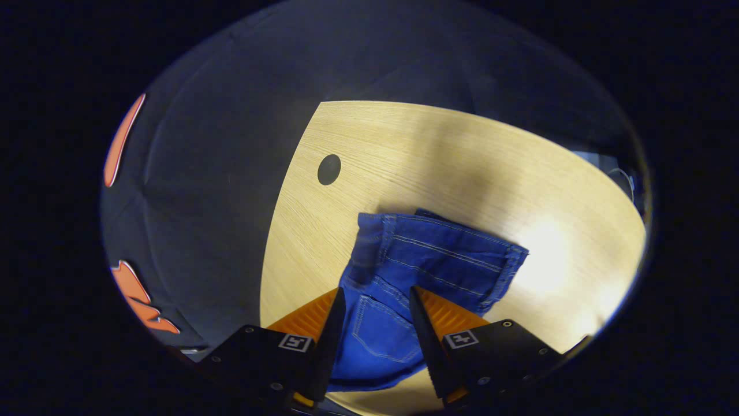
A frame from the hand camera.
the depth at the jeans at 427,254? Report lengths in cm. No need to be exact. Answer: 17 cm or so.
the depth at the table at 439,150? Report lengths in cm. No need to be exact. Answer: 18 cm or so.
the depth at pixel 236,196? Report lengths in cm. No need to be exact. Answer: 27 cm or so.
